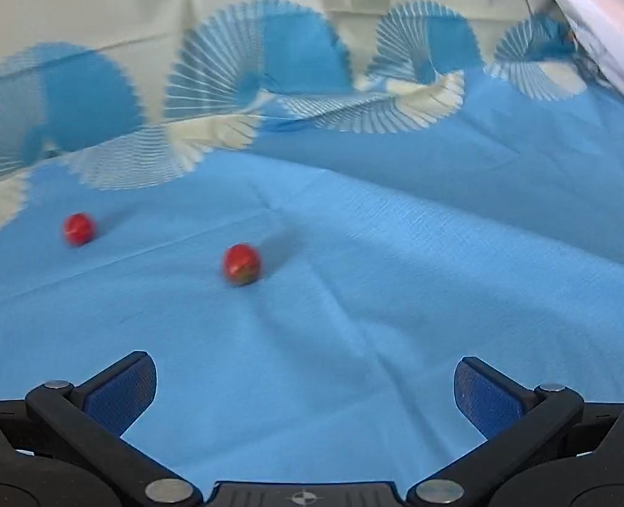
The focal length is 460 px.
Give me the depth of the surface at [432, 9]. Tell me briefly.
The distance from the camera to the surface at [432, 9] is 24.7 inches.
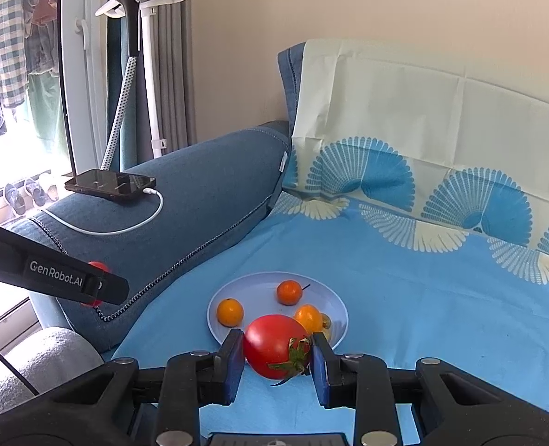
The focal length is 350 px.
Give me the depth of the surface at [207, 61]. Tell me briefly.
The distance from the camera to the surface at [207, 61] is 42.4 inches.
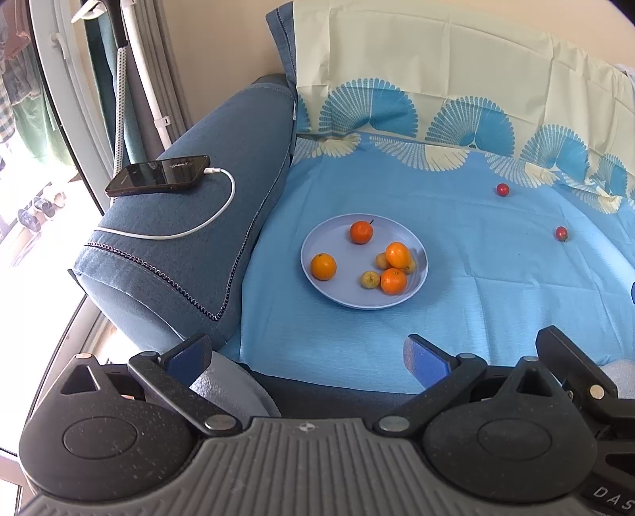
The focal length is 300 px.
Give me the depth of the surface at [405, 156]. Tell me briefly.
The distance from the camera to the surface at [405, 156] is 25.4 inches.
